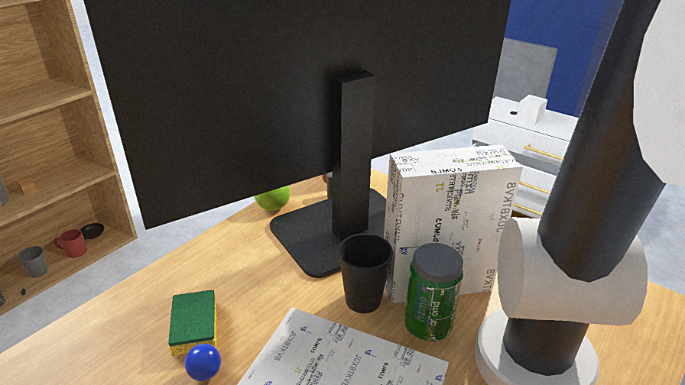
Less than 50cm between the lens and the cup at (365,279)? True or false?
False
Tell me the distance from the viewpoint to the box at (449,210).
Approx. 63.1cm
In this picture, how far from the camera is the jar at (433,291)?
Approx. 59.9cm
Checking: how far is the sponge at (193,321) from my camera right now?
Approx. 64.6cm
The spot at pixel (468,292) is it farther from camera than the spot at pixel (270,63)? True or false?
True
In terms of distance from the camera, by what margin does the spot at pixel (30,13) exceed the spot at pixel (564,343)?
Approx. 109.7cm
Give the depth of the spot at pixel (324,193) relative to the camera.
Approx. 94.1cm
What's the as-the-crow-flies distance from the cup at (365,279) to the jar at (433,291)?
Approx. 9.3cm
